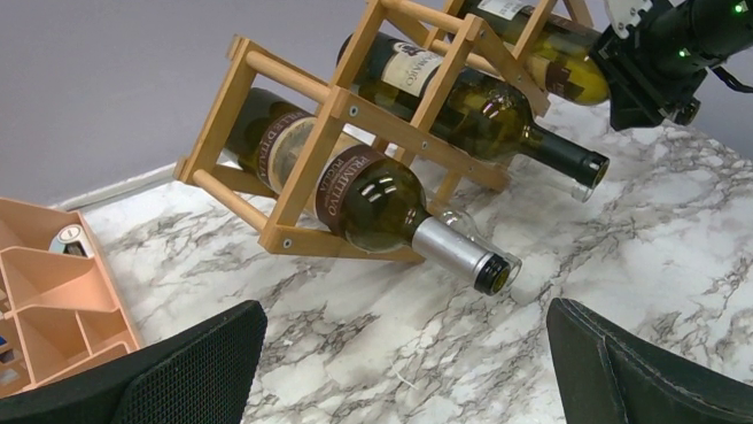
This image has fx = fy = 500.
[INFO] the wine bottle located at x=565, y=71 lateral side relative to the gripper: right
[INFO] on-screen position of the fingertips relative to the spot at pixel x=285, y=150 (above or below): below
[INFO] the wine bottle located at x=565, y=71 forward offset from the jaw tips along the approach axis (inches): 15
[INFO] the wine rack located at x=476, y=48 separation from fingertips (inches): 14
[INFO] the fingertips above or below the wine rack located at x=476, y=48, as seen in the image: below
